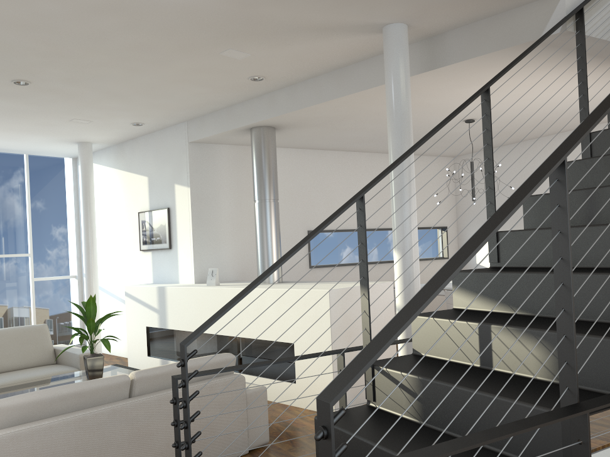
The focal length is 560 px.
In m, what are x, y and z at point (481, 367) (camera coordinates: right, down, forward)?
(0.64, 0.50, 1.99)

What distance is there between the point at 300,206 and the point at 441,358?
3895mm

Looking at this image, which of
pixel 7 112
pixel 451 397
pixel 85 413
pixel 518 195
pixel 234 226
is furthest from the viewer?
pixel 234 226

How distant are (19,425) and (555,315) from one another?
2170 millimetres

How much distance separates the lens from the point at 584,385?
1.65 m

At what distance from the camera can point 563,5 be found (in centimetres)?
295

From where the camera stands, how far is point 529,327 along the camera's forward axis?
182cm

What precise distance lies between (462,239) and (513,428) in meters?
5.98

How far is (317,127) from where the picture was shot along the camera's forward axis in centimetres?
496

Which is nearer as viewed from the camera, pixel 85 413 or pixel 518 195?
pixel 518 195

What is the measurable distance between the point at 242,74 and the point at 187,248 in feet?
6.54

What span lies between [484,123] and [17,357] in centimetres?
418

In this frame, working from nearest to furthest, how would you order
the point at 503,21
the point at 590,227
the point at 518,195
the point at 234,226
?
the point at 518,195 → the point at 590,227 → the point at 503,21 → the point at 234,226

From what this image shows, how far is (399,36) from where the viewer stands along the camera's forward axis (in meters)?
3.25

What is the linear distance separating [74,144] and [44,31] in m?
3.26

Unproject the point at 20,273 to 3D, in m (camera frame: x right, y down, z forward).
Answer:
(-3.33, 0.53, 6.51)

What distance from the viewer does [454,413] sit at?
1774 mm

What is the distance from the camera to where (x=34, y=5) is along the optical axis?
2822 millimetres

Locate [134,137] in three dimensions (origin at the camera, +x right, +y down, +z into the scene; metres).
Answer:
(-1.81, -0.97, 5.97)

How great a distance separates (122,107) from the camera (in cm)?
478

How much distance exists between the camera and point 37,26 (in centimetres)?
306

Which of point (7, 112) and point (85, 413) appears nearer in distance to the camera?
point (85, 413)

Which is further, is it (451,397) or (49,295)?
(49,295)
